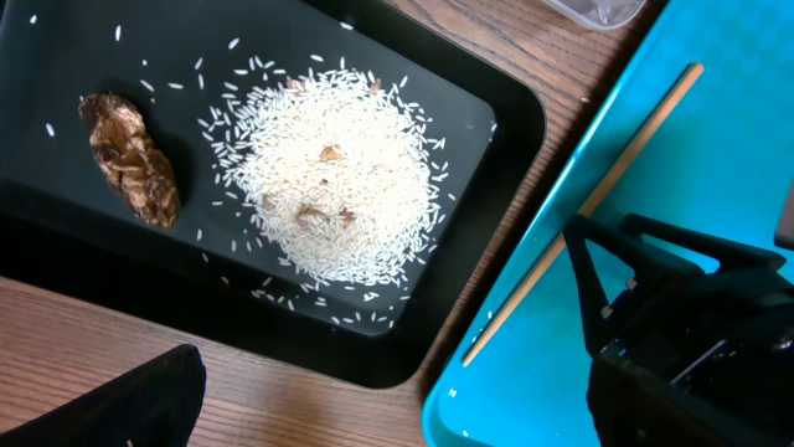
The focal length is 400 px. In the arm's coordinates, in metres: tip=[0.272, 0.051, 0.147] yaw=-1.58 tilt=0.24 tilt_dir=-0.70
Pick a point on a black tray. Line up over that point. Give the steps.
Black tray: pixel (81, 250)
Going straight down, the gripper lands at: (358, 214)
Offset right in the picture: about -0.152 m
Offset up in the picture: about -0.017 m
Picture right, in the arm's axes = (cos(yaw), sin(yaw)) = (cos(-1.58), sin(-1.58)) = (-0.009, -1.000)
Picture up, in the arm's axes = (-sin(yaw), cos(yaw)) = (1.000, -0.009)
Move = offset right * picture right + offset up * picture up = -0.152 * (-0.009, -1.000) + (-0.017) * (1.000, -0.009) = (-0.016, 0.152) m
New position = tip + move = (0.272, 0.051) + (-0.016, 0.152) = (0.256, 0.203) m
Distance to move = sqrt((-0.016)^2 + 0.152^2) = 0.153 m
Lined up to begin with (within 0.02 m)? 0.153 >= 0.02, so no
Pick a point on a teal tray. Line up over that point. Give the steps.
Teal tray: pixel (707, 180)
Going straight down, the gripper lands at: (358, 214)
Offset right in the picture: about 0.235 m
Offset up in the picture: about 0.016 m
Picture right, in the arm's axes = (cos(yaw), sin(yaw)) = (cos(-1.58), sin(-1.58)) = (-0.009, -1.000)
Picture up, in the arm's axes = (-sin(yaw), cos(yaw)) = (1.000, -0.009)
Move = offset right * picture right + offset up * picture up = 0.235 * (-0.009, -1.000) + 0.016 * (1.000, -0.009) = (0.014, -0.235) m
New position = tip + move = (0.272, 0.051) + (0.014, -0.235) = (0.286, -0.184) m
Distance to move = sqrt(0.014^2 + (-0.235)^2) = 0.235 m
Lined up to begin with (within 0.02 m)? 0.235 >= 0.02, so no
